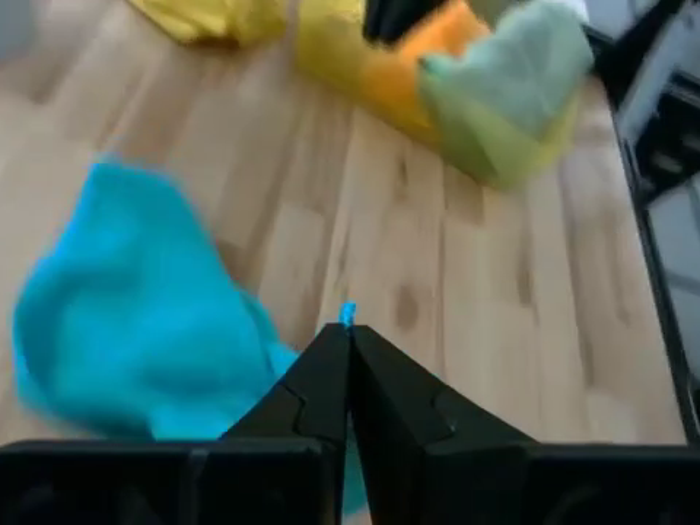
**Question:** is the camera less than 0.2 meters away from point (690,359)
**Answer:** no

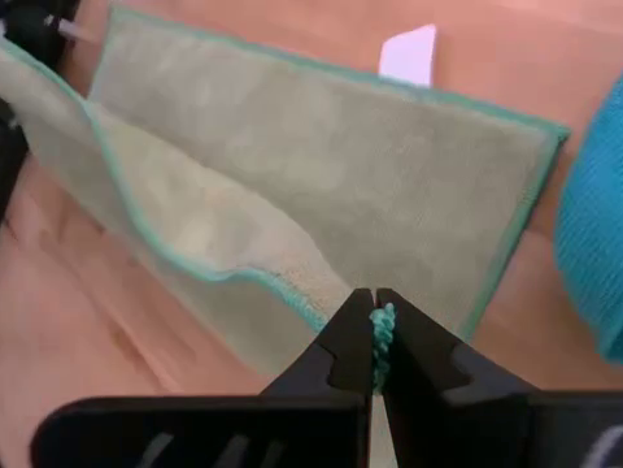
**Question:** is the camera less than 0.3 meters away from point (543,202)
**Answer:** yes

